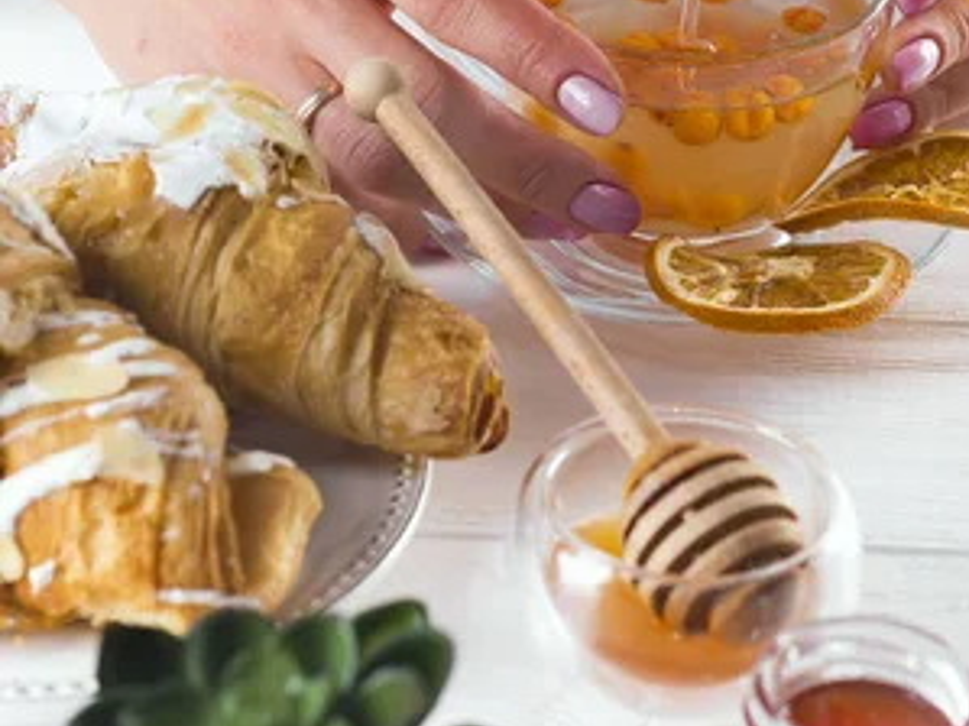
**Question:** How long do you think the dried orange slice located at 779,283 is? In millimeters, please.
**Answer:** ~61mm

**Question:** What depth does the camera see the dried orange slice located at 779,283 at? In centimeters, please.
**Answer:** ~81.5cm

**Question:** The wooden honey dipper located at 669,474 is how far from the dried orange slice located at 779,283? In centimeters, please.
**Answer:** ~14.9cm

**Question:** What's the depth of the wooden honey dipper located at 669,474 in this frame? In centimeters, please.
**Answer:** ~67.1cm

